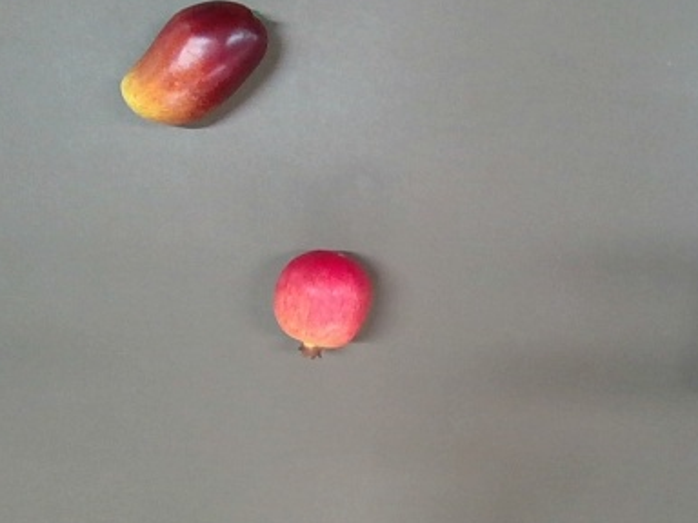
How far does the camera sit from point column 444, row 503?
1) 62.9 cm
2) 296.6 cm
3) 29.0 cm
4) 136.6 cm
1)
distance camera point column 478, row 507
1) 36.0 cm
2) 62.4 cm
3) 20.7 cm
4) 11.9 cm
2)
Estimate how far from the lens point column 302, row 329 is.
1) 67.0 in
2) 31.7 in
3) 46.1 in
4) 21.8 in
4)
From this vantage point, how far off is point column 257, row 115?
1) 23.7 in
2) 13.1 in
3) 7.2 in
1)
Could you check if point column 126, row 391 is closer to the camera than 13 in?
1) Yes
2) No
2)
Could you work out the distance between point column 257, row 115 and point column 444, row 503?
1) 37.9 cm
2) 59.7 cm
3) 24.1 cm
1)
